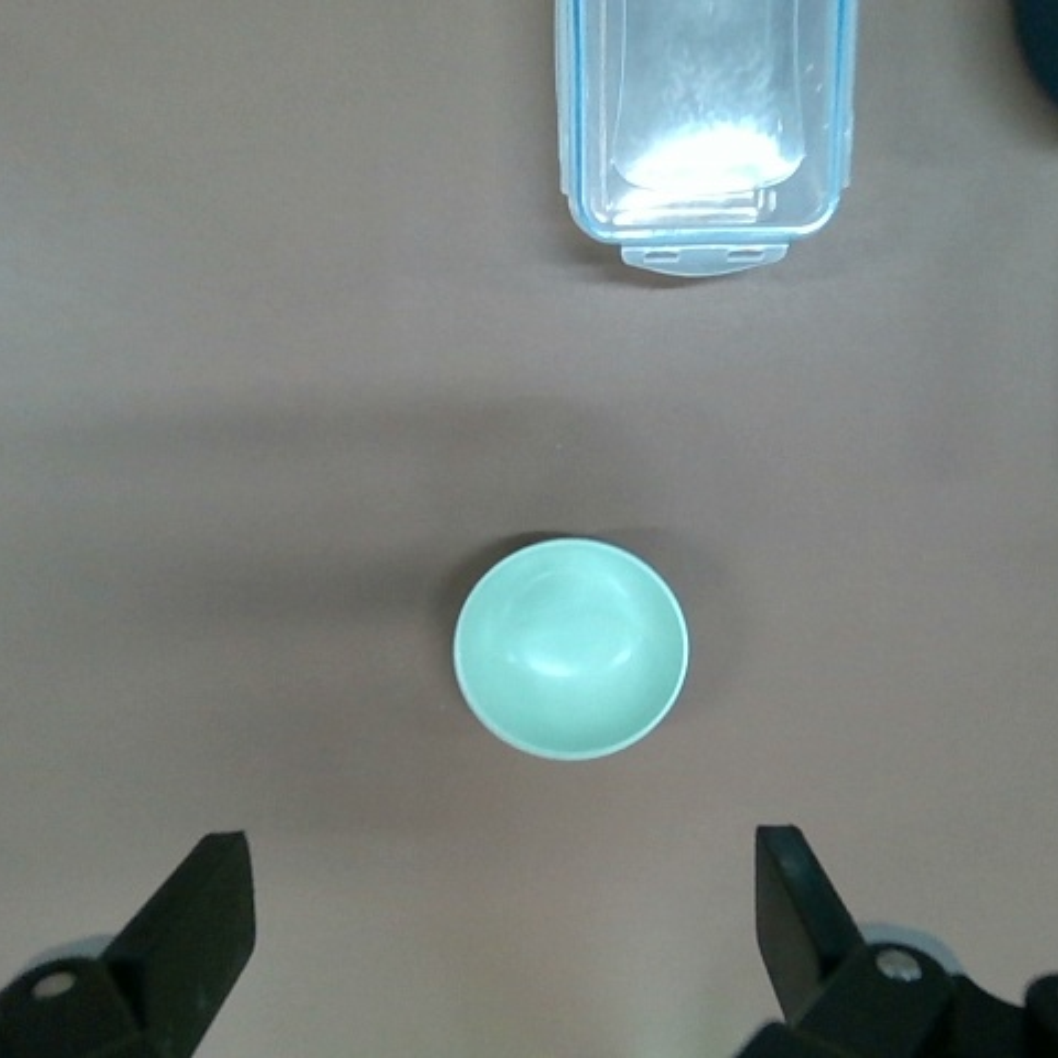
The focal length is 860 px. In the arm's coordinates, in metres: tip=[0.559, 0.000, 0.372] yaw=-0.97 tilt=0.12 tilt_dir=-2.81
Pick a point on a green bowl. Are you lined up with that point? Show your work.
Green bowl: pixel (571, 633)
Going straight down, the gripper lands at: (556, 493)
Error right in the picture ≈ 0.009 m
Error up in the picture ≈ -0.085 m
Picture right, in the arm's axes = (cos(yaw), sin(yaw)) = (cos(-0.97), sin(-0.97)) = (0.565, -0.825)
Picture up, in the arm's axes = (-sin(yaw), cos(yaw)) = (0.825, 0.565)
Move = error right · picture right + error up · picture up = 0.009 · (0.565, -0.825) + (-0.085) · (0.825, 0.565) = (-0.065, -0.055) m
New position = tip + move = (0.559, 0.000) + (-0.065, -0.055) = (0.494, -0.055) m
Length of the move = √((-0.065)² + (-0.055)²) = 0.085 m
Lined up (within 0.02 m)? 0.085 ≥ 0.02, so no
